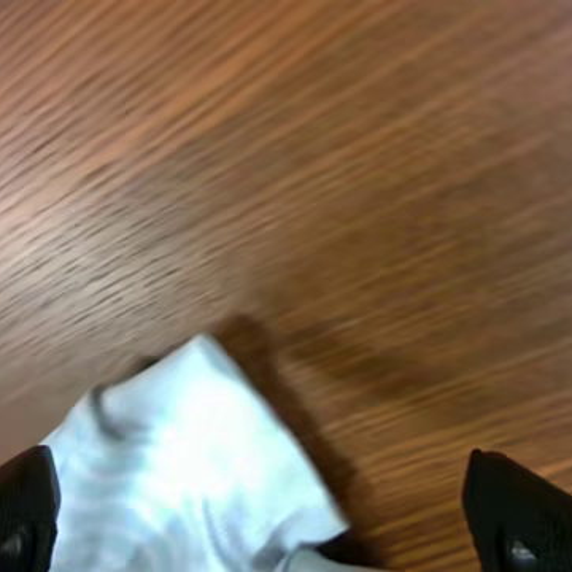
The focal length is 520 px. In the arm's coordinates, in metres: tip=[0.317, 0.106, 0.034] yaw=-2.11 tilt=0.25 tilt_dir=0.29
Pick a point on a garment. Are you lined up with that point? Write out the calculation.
Garment: at (194, 493)
Where the gripper would land: (304, 372)
Offset right in the picture ≈ -0.028 m
Offset up in the picture ≈ -0.034 m
Picture right, in the arm's axes = (cos(yaw), sin(yaw)) = (cos(-2.11), sin(-2.11)) = (-0.513, -0.858)
Picture up, in the arm's axes = (-sin(yaw), cos(yaw)) = (0.858, -0.513)
Move = offset right × picture right + offset up × picture up = -0.028 × (-0.513, -0.858) + (-0.034) × (0.858, -0.513) = (-0.015, 0.041) m
Target = tip + move = (0.317, 0.106) + (-0.015, 0.041) = (0.302, 0.147) m
Length of the move = √((-0.015)² + 0.041²) = 0.044 m
Lined up (within 0.02 m)? 0.044 ≥ 0.02, so no
